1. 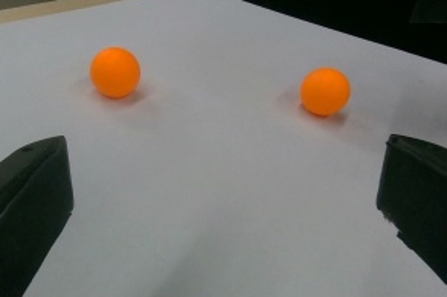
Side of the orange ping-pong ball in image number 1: left.
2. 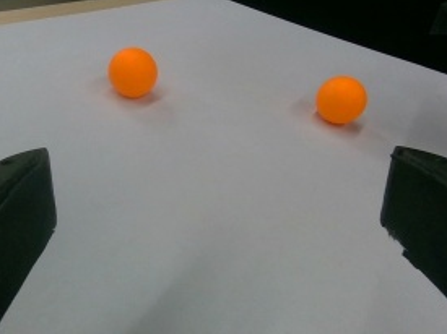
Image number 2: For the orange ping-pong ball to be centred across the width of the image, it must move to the left.
